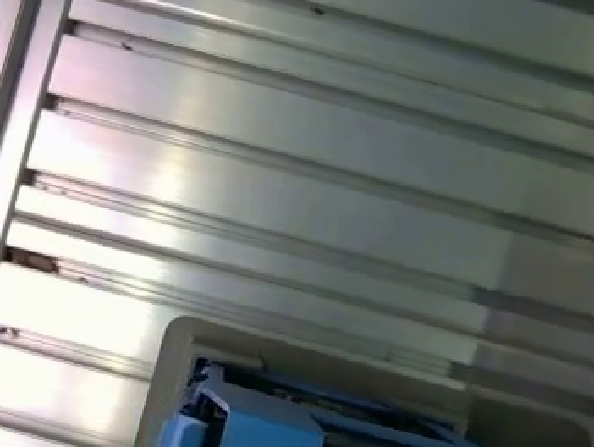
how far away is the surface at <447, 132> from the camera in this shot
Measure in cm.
about 35.7 cm
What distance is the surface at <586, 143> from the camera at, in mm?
about 363 mm
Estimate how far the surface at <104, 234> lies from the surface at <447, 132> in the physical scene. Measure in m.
about 0.182 m
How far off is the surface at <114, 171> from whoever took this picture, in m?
about 0.336 m
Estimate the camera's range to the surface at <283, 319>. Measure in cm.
about 33.6 cm
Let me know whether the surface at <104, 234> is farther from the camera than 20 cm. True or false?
true
